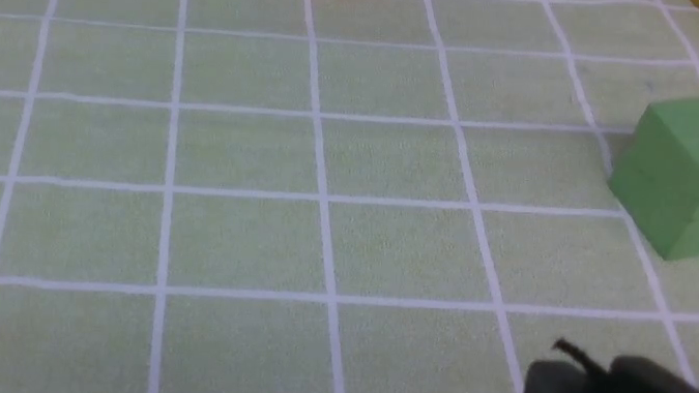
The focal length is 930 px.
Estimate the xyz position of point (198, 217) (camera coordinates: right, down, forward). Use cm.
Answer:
(-4.5, 0.6, 27.5)

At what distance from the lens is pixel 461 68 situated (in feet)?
1.143

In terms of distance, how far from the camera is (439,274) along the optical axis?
276 mm

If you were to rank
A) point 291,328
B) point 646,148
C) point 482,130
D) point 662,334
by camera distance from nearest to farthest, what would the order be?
point 291,328
point 662,334
point 646,148
point 482,130

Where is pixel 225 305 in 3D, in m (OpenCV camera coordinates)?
(-0.034, 0.030, 0.254)

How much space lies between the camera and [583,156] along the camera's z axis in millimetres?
325

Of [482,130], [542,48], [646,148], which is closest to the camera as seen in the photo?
[646,148]

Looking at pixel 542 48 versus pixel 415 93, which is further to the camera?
pixel 542 48

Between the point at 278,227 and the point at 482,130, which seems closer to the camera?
the point at 278,227

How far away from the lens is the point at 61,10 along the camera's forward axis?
33.6 centimetres

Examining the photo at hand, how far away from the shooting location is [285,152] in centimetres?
30.2

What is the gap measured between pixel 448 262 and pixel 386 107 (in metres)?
0.070

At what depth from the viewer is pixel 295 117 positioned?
0.315 meters

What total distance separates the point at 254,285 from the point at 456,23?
15.7 cm

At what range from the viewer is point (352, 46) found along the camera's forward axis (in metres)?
0.348

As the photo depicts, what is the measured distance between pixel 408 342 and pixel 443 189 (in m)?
0.063

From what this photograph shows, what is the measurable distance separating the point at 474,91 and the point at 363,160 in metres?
0.059

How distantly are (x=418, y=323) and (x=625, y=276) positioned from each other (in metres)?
0.068

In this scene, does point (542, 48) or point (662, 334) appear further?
point (542, 48)

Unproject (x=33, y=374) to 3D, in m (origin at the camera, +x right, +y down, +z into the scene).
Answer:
(-0.079, 0.045, 0.228)

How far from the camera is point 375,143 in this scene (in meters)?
0.312

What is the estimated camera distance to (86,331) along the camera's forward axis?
240mm

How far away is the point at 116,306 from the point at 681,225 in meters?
0.165
